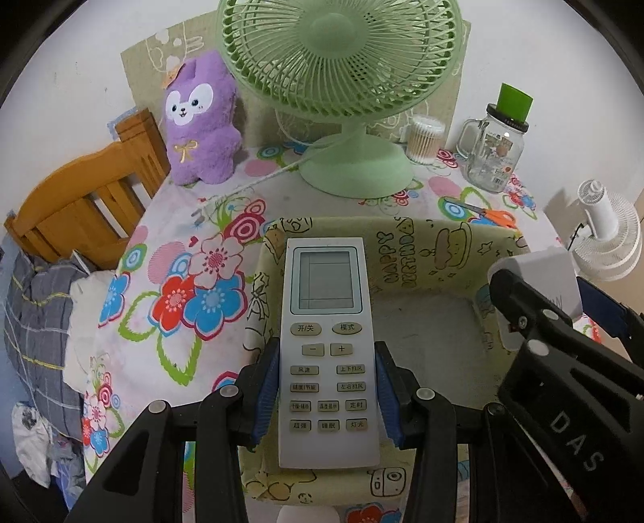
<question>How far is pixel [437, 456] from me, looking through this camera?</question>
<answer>Depth: 4.6 centimeters.</answer>
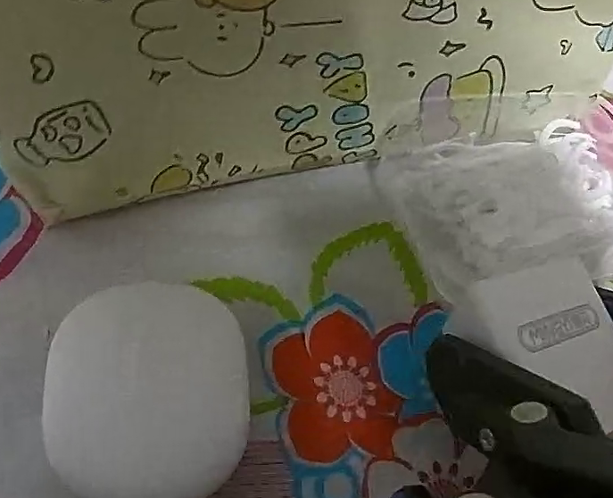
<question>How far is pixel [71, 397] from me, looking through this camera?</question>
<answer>Depth: 10.7 centimeters.</answer>
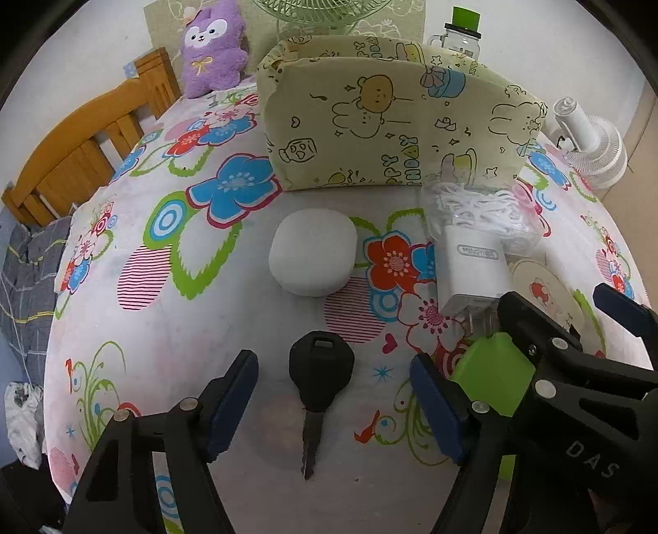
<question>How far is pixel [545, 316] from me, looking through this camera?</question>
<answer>Depth: 7.4 centimeters.</answer>
